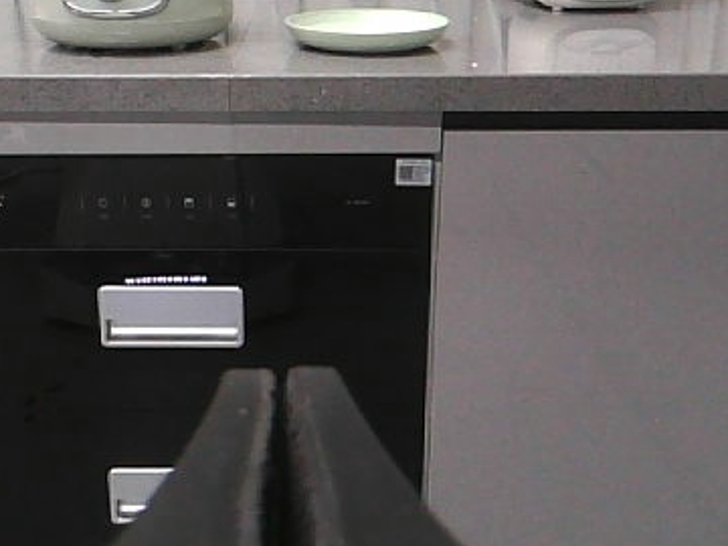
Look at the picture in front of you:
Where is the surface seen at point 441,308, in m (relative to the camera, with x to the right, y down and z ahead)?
(0.089, 0.041, 1.167)

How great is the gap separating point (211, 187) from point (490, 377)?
0.396 metres

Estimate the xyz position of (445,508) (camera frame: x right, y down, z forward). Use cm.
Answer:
(9.9, 28.8, 127.3)

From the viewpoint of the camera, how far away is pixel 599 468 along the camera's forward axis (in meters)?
1.251

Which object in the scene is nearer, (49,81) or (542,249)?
(49,81)

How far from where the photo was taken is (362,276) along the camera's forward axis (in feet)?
3.780

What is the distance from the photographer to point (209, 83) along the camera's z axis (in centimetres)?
104.4

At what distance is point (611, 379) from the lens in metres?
1.201

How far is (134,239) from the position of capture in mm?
1114

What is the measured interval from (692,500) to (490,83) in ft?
1.914

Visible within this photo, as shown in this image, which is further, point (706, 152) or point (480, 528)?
point (480, 528)

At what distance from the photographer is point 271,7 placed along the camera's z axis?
5.179ft

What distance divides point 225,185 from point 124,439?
354 mm

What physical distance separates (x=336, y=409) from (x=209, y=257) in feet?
3.391

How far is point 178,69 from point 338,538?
1.055 metres

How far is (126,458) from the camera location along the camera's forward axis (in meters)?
1.234

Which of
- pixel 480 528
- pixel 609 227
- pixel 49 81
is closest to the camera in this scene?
pixel 49 81

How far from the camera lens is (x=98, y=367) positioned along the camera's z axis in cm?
117.4

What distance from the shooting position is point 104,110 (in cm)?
105.4

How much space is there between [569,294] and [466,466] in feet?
0.837

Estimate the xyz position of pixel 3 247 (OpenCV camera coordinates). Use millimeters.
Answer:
(-411, -28, 1119)

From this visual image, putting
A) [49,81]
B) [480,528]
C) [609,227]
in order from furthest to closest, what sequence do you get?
[480,528] > [609,227] > [49,81]
